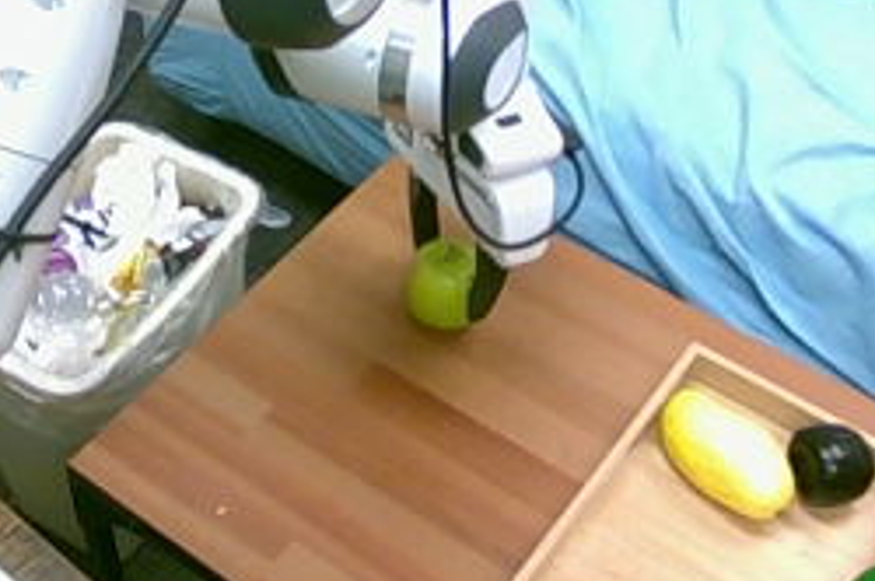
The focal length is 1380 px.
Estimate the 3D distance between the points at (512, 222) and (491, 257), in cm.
7.2
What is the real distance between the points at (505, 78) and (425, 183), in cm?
23.2
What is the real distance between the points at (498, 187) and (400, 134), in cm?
17.0
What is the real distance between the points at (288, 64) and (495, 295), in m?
0.296
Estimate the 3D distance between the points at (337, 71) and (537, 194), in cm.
18.7
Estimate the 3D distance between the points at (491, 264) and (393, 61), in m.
0.242
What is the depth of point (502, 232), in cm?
101.2
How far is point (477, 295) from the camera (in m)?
1.107
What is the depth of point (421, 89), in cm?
90.0
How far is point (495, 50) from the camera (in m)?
0.895
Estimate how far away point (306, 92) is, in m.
0.950
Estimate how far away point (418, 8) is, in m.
0.903
